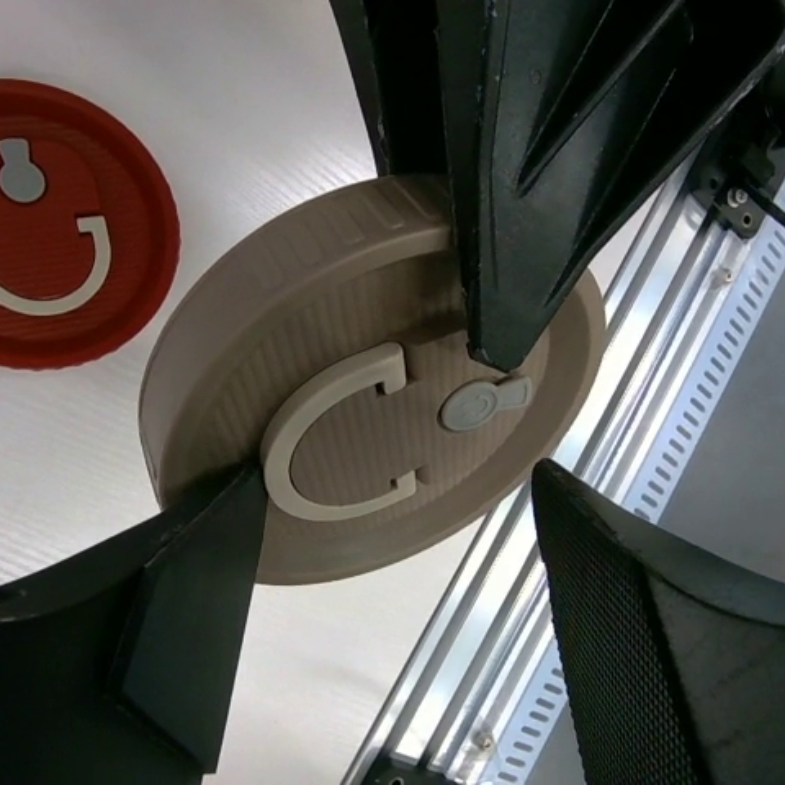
To move the view from the red lid located at 18,213 over to the round beige lid located at 313,358, should the camera pan right or left? -> right
In the horizontal range covered by the red lid located at 18,213 and the round beige lid located at 313,358, is the red lid located at 18,213 at the left or right end? -> left
